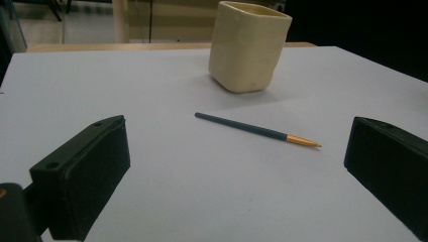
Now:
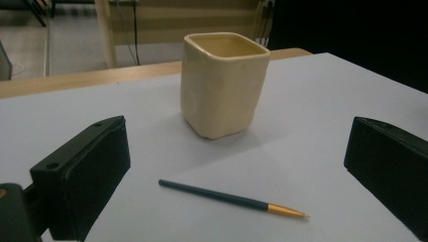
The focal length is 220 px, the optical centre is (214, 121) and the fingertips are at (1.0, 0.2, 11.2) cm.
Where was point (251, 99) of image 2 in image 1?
[273, 58]
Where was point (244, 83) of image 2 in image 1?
[269, 40]
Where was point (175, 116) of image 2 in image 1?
[202, 76]
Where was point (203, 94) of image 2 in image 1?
[234, 48]
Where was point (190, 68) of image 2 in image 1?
[222, 28]
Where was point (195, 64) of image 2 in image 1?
[228, 23]
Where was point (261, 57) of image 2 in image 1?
[284, 19]
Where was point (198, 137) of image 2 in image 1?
[224, 91]
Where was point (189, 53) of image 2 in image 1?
[223, 15]
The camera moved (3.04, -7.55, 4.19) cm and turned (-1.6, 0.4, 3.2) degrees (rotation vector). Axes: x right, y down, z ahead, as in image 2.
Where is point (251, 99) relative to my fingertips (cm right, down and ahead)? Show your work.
In image 1: (273, 58)
Lens distortion: small
Without the rotation = (273, 58) rotated by (1.6, -0.4, -3.2) degrees = (268, 48)
Disparity in y = 48 − 99 = -51 px
Pixels from centre = 48 − 121 = -73 px
Depth = (focal length × move down − pixels from centre × move ahead) ÷ disparity = (220 × (-7.55) − (-73) × 4.19) ÷ (-51) = (-1661 − (-305.87)) ÷ (-51) = -1355.13 ÷ (-51) = 26.6 cm
Right of the camera ≈ 4.6 cm
Down from the camera ≈ -2.6 cm
From the fingertips = (right, down, depth) − fingertips = (4.6, -2.6, 26.6) − (1.0, 0.2, 11.2) = (3.6, -2.8, 15.4) cm
Would the fingertips close on that exact spot? no
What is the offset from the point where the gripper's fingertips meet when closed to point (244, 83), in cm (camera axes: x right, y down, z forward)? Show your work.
In image 1: (269, 40)
Lens distortion: small
Without the rotation = (269, 40) rotated by (1.6, -0.4, -3.2) degrees = (263, 30)
Disparity in y = 30 − 83 = -53 px
Pixels from centre = 30 − 121 = -91 px
Depth = (focal length × move down − pixels from centre × move ahead) ÷ disparity = (220 × (-7.55) − (-91) × 4.19) ÷ (-53) = (-1661 − (-381.29)) ÷ (-53) = -1279.71 ÷ (-53) = 24.1 cm
Right of the camera = (x − centre x) × depth ÷ focal length = (244 − 214) × 24.1 ÷ 220 = 3.3 cm
Down from the camera = (y − centre y) × depth ÷ focal length = (83 − 121) × 24.1 ÷ 220 = -4.2 cm
From the fingertips = (right, down, depth) − fingertips = (3.3, -4.2, 24.1) − (1.0, 0.2, 11.2) = (2.3, -4.4, 12.9) cm
Would the fingertips close on that exact spot? no
